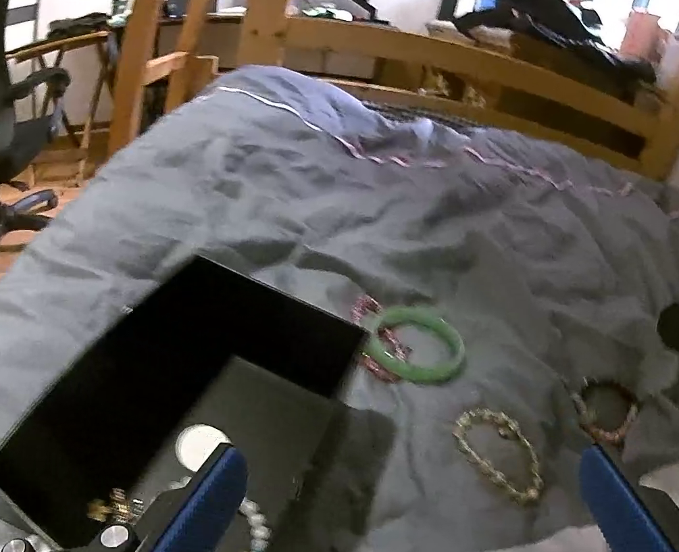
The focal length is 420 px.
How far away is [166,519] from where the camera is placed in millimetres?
75

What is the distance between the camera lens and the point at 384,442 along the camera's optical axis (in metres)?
0.23

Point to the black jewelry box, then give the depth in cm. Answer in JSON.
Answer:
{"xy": [163, 386], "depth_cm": 21.9}

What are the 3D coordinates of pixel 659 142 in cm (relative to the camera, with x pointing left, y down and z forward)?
(-85.9, -42.0, 87.5)

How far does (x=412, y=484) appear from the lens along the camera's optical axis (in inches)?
8.25

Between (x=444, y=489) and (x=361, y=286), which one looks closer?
(x=444, y=489)

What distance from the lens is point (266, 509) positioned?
187 millimetres

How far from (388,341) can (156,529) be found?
0.832ft

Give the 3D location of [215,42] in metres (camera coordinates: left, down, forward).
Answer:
(0.593, -1.045, 1.603)

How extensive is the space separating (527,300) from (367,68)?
5.890ft

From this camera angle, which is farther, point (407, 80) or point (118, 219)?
point (407, 80)

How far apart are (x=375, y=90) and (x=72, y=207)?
0.74 metres

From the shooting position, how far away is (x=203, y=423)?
8.71 inches

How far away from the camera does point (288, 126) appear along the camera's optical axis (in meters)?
0.48

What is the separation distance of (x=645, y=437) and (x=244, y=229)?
36.2 cm

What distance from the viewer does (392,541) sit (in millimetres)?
180

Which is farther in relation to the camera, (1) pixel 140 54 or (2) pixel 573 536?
(1) pixel 140 54

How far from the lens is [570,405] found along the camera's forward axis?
0.26m
